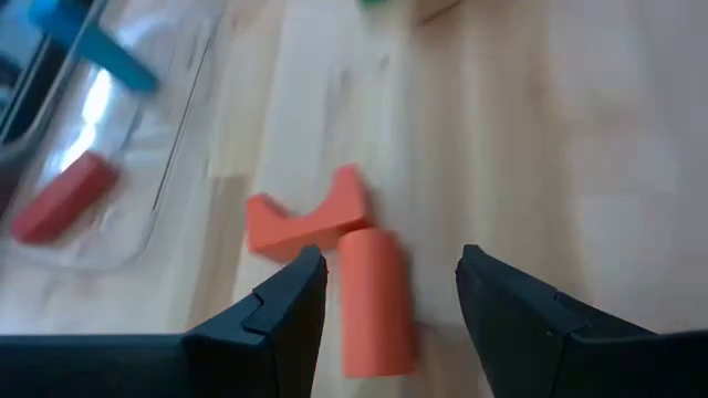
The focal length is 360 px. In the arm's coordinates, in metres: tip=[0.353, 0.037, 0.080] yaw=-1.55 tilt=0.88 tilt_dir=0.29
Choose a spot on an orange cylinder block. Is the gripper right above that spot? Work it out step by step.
Orange cylinder block: pixel (376, 299)
Going straight down, the gripper lands at: (425, 309)
Offset right in the image: about -0.017 m
Offset up in the image: about 0.000 m
Image right, in the arm's axes = (cos(yaw), sin(yaw)) = (cos(-1.55), sin(-1.55)) = (0.021, -1.000)
Image up, in the arm's axes = (-sin(yaw), cos(yaw)) = (1.000, 0.021)
Move = offset right * image right + offset up * image up = -0.017 * (0.021, -1.000) + 0.000 * (1.000, 0.021) = (0.000, 0.017) m
Target = tip + move = (0.353, 0.037) + (0.000, 0.017) = (0.353, 0.054) m
Distance to move = sqrt(0.000^2 + 0.017^2) = 0.017 m
Lined up (within 0.02 m)? 0.017 < 0.02, so yes
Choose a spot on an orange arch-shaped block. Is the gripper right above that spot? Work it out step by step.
Orange arch-shaped block: pixel (310, 216)
Going straight down, the gripper lands at: (425, 309)
Offset right in the image: about -0.046 m
Offset up in the image: about 0.039 m
Image right, in the arm's axes = (cos(yaw), sin(yaw)) = (cos(-1.55), sin(-1.55)) = (0.021, -1.000)
Image up, in the arm's axes = (-sin(yaw), cos(yaw)) = (1.000, 0.021)
Move = offset right * image right + offset up * image up = -0.046 * (0.021, -1.000) + 0.039 * (1.000, 0.021) = (0.038, 0.047) m
Target = tip + move = (0.353, 0.037) + (0.038, 0.047) = (0.391, 0.084) m
Distance to move = sqrt(0.038^2 + 0.047^2) = 0.060 m
Lined up (within 0.02 m)? 0.060 >= 0.02, so no
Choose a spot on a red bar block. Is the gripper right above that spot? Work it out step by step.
Red bar block: pixel (61, 199)
Going straight down, the gripper lands at: (425, 309)
Offset right in the image: about -0.239 m
Offset up in the image: about 0.083 m
Image right, in the arm's axes = (cos(yaw), sin(yaw)) = (cos(-1.55), sin(-1.55)) = (0.021, -1.000)
Image up, in the arm's axes = (-sin(yaw), cos(yaw)) = (1.000, 0.021)
Move = offset right * image right + offset up * image up = -0.239 * (0.021, -1.000) + 0.083 * (1.000, 0.021) = (0.078, 0.241) m
Target = tip + move = (0.353, 0.037) + (0.078, 0.241) = (0.431, 0.278) m
Distance to move = sqrt(0.078^2 + 0.241^2) = 0.253 m
Lined up (within 0.02 m)? 0.253 >= 0.02, so no
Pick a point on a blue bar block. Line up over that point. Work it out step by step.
Blue bar block: pixel (94, 44)
Going straight down, the gripper lands at: (425, 309)
Offset right in the image: about -0.195 m
Offset up in the image: about 0.171 m
Image right, in the arm's axes = (cos(yaw), sin(yaw)) = (cos(-1.55), sin(-1.55)) = (0.021, -1.000)
Image up, in the arm's axes = (-sin(yaw), cos(yaw)) = (1.000, 0.021)
Move = offset right * image right + offset up * image up = -0.195 * (0.021, -1.000) + 0.171 * (1.000, 0.021) = (0.167, 0.199) m
Target = tip + move = (0.353, 0.037) + (0.167, 0.199) = (0.520, 0.236) m
Distance to move = sqrt(0.167^2 + 0.199^2) = 0.260 m
Lined up before moving (within 0.02 m)? 0.260 >= 0.02, so no
